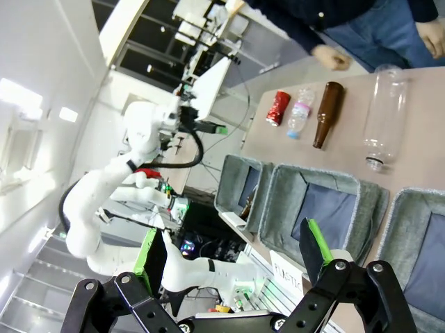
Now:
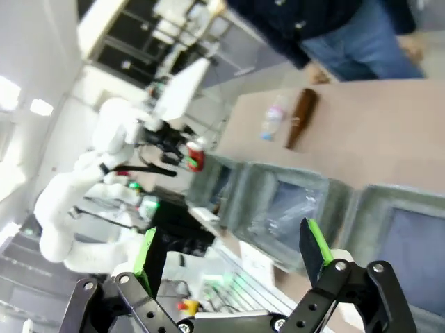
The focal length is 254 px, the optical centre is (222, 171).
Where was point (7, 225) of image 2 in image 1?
[40, 229]
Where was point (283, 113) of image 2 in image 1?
[309, 109]
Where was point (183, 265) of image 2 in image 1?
[213, 270]
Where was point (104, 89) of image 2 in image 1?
[131, 93]
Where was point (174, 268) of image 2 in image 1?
[203, 273]
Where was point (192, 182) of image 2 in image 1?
[220, 185]
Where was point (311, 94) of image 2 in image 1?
[337, 87]
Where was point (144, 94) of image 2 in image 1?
[171, 96]
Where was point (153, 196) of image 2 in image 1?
[184, 198]
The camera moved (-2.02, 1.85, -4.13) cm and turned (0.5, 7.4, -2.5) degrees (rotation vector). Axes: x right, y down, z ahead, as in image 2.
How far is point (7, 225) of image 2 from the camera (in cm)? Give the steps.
Same point in image 1: (40, 229)
Lens distortion: too large to triangulate
Estimated depth ≈ 311.3 cm
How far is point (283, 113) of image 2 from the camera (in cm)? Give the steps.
Same point in image 1: (309, 109)
Lens distortion: too large to triangulate
Estimated depth ≈ 83.6 cm
